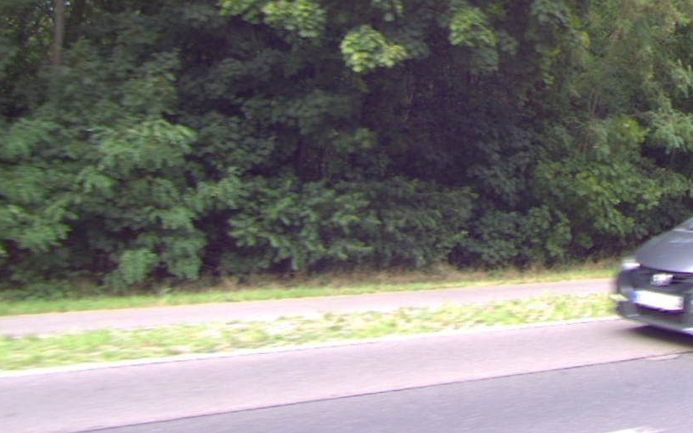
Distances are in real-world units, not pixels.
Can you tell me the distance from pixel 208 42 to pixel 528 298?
8.61 meters

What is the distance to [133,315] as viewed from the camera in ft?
29.6

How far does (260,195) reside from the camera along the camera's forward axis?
46.7 feet

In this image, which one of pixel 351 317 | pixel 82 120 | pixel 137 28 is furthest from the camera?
pixel 137 28

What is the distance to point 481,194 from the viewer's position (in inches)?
670

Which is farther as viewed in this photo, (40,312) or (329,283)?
(329,283)

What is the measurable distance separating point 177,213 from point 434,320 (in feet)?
19.1

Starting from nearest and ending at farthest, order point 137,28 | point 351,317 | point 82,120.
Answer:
point 351,317 < point 82,120 < point 137,28

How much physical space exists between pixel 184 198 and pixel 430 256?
469cm

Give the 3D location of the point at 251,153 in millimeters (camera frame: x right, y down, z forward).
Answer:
(-1647, -1063, 14609)

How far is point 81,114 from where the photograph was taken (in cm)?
1327

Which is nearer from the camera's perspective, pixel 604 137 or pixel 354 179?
pixel 354 179

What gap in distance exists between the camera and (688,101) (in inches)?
705

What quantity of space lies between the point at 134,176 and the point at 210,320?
564 centimetres

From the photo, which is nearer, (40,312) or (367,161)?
(40,312)

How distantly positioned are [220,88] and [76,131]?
253cm

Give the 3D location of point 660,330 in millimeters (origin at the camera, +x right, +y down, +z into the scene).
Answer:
(2962, 1039, 7660)

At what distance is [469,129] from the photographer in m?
18.2

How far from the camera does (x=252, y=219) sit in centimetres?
1399

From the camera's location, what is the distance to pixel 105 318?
8.54 metres

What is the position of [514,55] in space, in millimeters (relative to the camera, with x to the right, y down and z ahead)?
(3041, -2782, 14638)

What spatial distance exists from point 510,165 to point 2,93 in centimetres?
1047

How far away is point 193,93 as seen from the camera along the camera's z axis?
49.5ft
